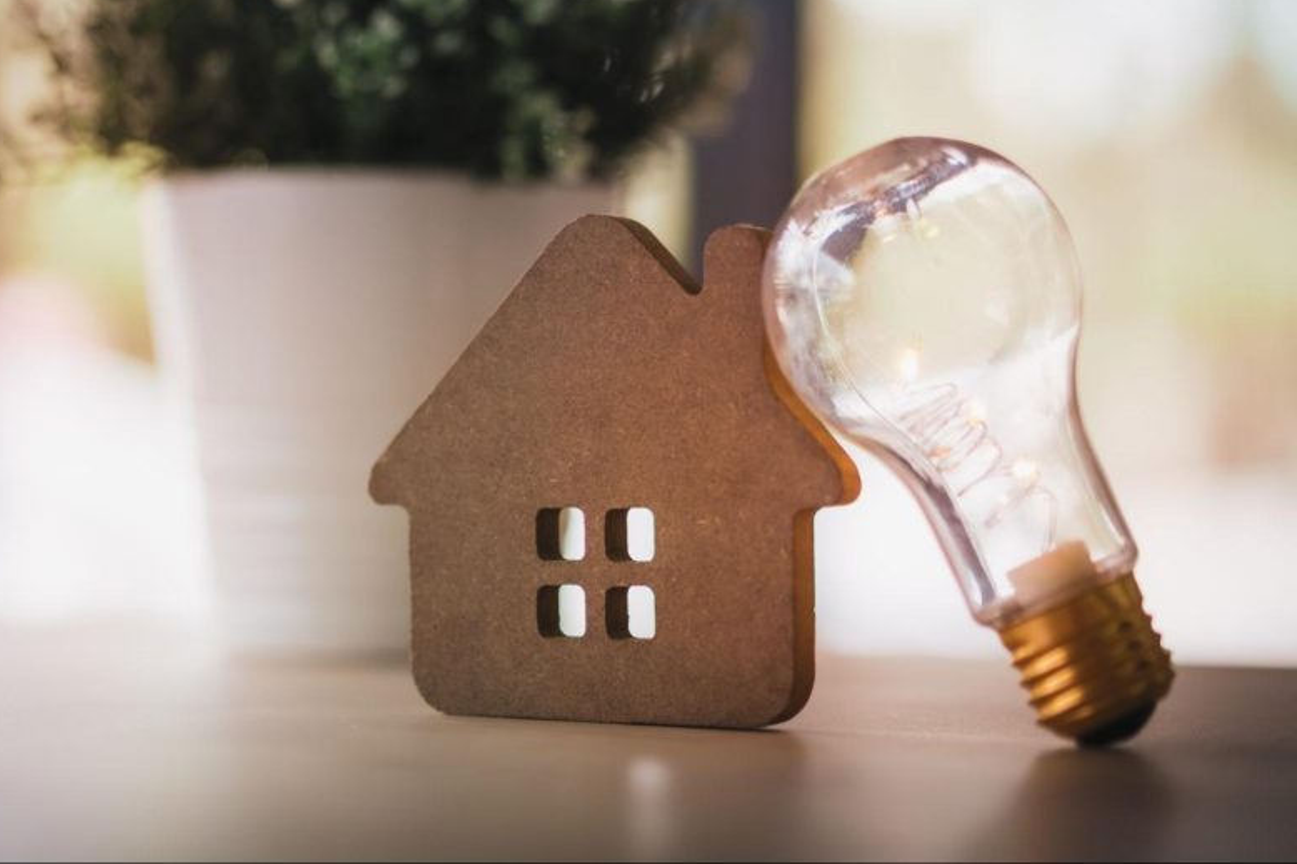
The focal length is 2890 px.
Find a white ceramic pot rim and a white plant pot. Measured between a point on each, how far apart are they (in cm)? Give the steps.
White ceramic pot rim: pixel (364, 174), depth: about 64.3 cm
White plant pot: pixel (324, 367), depth: about 64.7 cm
Difference in the image plane: about 4.4 cm
Depth difference = 64.7 - 64.3 = 0.4 cm
Straight-line distance = sqrt(difference in the image plane^2 + depth difference^2) = sqrt(4.4^2 + 0.4^2) = 4.4 cm
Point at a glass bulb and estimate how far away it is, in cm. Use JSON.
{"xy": [972, 406], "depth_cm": 49.0}
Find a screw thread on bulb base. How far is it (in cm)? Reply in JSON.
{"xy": [1092, 663], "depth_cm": 48.0}
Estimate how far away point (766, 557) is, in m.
0.511
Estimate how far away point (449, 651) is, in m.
0.540
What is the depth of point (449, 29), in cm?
65.0
